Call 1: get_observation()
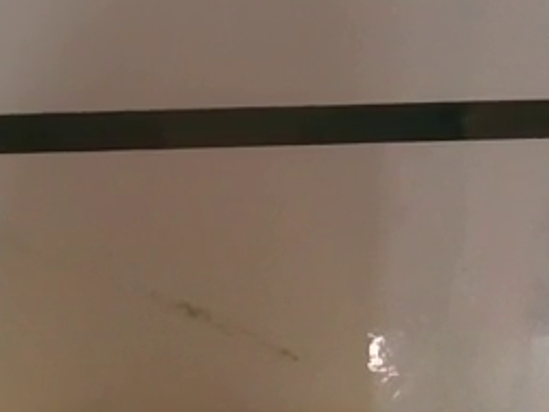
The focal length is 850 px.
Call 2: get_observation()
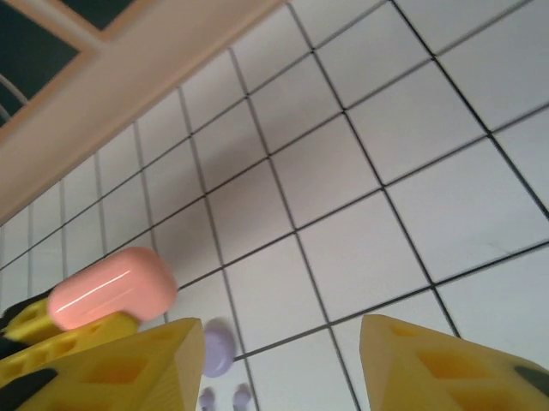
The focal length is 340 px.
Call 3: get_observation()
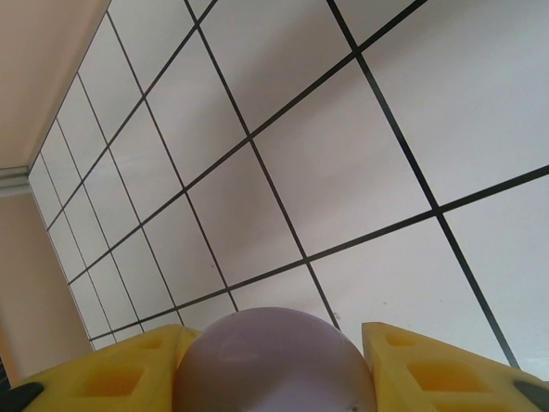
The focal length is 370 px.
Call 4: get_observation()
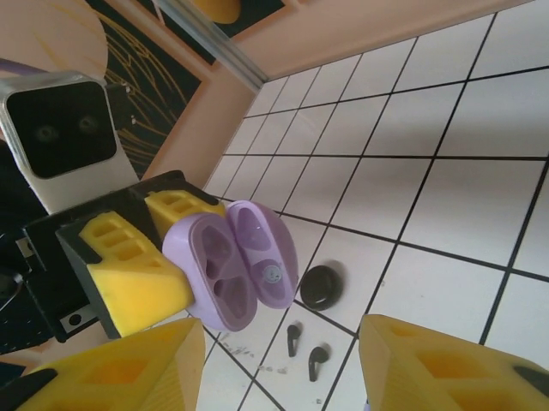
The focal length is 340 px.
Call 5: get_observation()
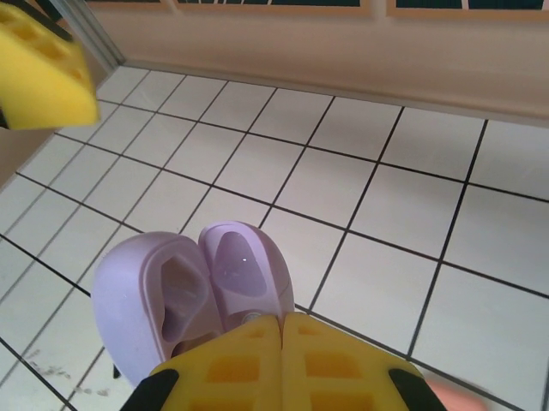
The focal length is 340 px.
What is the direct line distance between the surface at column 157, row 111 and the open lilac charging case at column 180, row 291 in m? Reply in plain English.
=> The distance separating the surface at column 157, row 111 and the open lilac charging case at column 180, row 291 is roughly 0.582 m.
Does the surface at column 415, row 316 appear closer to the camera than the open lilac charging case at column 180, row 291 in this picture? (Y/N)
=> N
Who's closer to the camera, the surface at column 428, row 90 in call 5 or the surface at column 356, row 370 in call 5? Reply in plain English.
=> Of the surface at column 428, row 90 in call 5 and the surface at column 356, row 370 in call 5, the camera is closer to the surface at column 356, row 370 in call 5.
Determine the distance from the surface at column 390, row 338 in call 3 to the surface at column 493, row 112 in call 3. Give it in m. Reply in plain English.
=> The straight-line distance between the surface at column 390, row 338 in call 3 and the surface at column 493, row 112 in call 3 is 0.143 m.
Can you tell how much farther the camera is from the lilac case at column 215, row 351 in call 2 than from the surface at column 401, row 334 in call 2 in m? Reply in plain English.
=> The difference in camera distance, the lilac case at column 215, row 351 in call 2 minus the surface at column 401, row 334 in call 2, is 0.290 m.
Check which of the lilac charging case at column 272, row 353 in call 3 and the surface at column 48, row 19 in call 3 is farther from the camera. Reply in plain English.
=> Comparing the lilac charging case at column 272, row 353 in call 3 with the surface at column 48, row 19 in call 3, the object at greater depth is the surface at column 48, row 19 in call 3.
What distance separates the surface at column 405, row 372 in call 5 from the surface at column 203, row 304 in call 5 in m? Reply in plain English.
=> The surface at column 203, row 304 in call 5 lies at a distance from the surface at column 405, row 372 in call 5 of about 0.049 m.
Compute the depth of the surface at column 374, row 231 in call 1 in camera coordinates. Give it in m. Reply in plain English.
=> Measured from the camera, the surface at column 374, row 231 in call 1 is 0.089 m away.
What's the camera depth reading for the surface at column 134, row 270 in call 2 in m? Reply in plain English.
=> The depth of the surface at column 134, row 270 in call 2 is 0.168 m.
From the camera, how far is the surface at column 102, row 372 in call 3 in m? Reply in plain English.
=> The camera sees the surface at column 102, row 372 in call 3 at a depth of 0.070 m.
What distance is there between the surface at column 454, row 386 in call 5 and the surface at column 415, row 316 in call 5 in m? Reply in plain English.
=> The actual distance between the surface at column 454, row 386 in call 5 and the surface at column 415, row 316 in call 5 is close to 0.063 m.
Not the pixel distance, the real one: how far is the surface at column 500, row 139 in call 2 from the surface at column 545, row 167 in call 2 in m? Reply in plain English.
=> Measured in 3D, the distance from the surface at column 500, row 139 in call 2 to the surface at column 545, row 167 in call 2 is 0.040 m.
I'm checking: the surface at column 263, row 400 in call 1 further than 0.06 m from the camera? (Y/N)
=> Y
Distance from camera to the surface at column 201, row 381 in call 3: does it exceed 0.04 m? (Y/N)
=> Y
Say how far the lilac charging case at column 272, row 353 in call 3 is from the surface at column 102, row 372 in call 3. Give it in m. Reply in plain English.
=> Taking depth into account, the lilac charging case at column 272, row 353 in call 3 and the surface at column 102, row 372 in call 3 are 0.034 m apart.
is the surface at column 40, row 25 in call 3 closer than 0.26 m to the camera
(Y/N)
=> N
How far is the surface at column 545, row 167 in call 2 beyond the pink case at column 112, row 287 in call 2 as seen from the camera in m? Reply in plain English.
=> The range offset of the surface at column 545, row 167 in call 2 beyond the pink case at column 112, row 287 in call 2 is 0.099 m.
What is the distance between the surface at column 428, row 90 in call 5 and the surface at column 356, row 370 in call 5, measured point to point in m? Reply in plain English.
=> A straight line from the surface at column 428, row 90 in call 5 to the surface at column 356, row 370 in call 5 would be 0.467 m long.
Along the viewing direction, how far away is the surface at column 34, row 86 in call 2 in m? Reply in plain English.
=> Relative to the camera, the surface at column 34, row 86 in call 2 sits at a depth of 0.491 m.
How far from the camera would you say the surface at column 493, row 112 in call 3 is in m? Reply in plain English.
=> The surface at column 493, row 112 in call 3 has a depth from the camera of 0.174 m.
